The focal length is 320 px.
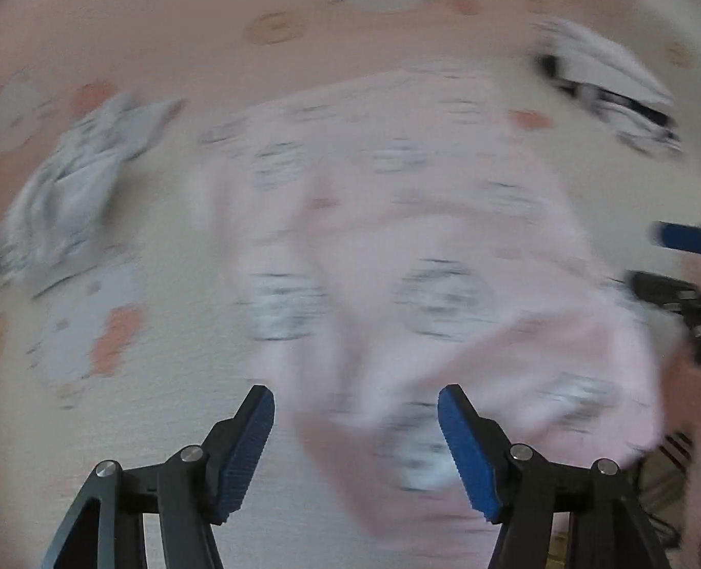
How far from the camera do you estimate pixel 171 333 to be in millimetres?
168

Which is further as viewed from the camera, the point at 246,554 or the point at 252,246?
the point at 252,246

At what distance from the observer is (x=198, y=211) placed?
0.207m

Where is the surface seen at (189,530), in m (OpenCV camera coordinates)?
(-0.034, 0.049, 0.043)

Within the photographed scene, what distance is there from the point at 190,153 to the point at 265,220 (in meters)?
0.122

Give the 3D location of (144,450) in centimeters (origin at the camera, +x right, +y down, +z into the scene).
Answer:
(-12.2, 9.3, 13.6)

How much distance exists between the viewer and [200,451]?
0.226 feet

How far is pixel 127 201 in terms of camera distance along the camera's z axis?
0.220 metres

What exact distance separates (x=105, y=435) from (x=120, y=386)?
3.6 cm

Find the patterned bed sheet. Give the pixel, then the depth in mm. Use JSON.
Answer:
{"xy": [166, 379], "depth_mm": 155}

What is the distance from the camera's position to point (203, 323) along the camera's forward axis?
170mm

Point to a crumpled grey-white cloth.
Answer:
(79, 184)

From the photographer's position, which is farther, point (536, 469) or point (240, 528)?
point (240, 528)

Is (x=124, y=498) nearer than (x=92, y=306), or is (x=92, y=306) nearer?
(x=124, y=498)

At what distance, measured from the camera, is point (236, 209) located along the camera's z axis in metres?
0.204

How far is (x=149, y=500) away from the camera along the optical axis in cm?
5.5

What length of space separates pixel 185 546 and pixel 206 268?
0.169 meters

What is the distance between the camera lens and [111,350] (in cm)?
16.4

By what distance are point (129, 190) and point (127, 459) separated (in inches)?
8.71
